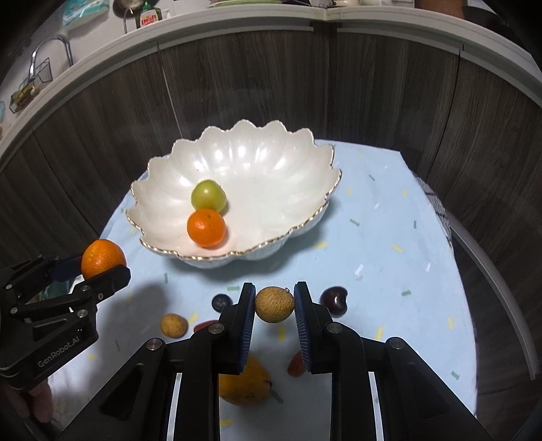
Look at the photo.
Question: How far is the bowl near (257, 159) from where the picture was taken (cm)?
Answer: 34

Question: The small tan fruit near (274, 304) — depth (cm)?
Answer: 11

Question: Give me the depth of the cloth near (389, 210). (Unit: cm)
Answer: 27

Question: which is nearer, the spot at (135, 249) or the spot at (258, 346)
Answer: spot at (258, 346)

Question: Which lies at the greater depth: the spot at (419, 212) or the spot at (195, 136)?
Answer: spot at (195, 136)

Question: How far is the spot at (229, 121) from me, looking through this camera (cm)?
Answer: 48

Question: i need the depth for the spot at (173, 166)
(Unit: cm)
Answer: 31

